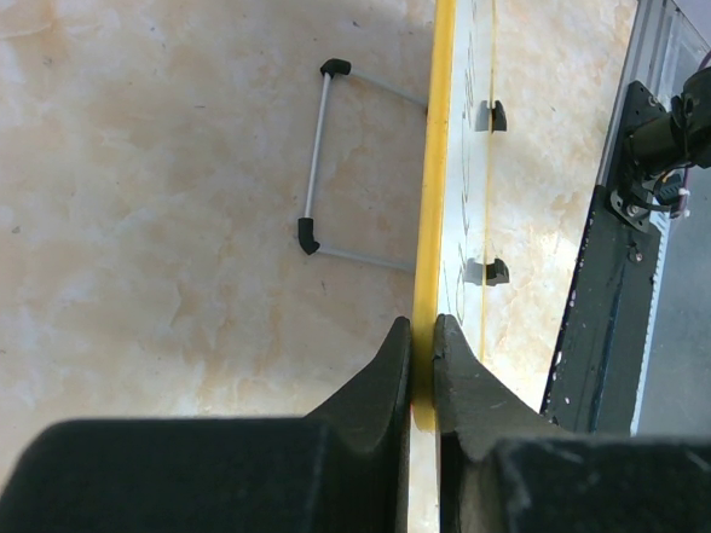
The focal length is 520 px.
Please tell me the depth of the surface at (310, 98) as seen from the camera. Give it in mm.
It's roughly 400 mm from the lens.

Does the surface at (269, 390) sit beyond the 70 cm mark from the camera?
no

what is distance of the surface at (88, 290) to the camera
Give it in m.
That's 0.313 m.

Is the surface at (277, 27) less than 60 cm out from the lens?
yes

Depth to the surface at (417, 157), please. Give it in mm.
That's 436 mm.

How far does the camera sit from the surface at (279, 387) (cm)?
Somewhere near 35.0 cm.

